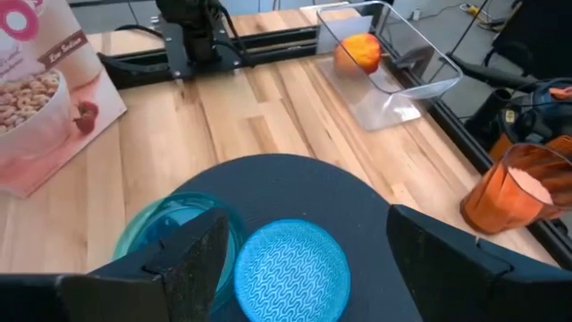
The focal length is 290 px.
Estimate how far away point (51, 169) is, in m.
0.40
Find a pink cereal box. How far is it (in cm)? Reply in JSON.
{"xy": [63, 104], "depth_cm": 38.2}
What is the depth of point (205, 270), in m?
0.08
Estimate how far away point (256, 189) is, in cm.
41.5
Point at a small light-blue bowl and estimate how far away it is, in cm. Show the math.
Pixel: (292, 267)
Edges: (234, 270), (349, 270)
Size in pixels = 349 - 234 = 115 px
Real size ≈ 11.9 cm
Depth = focal length · real size / size in pixels = 290 · 11.9 / 115 = 30.0 cm
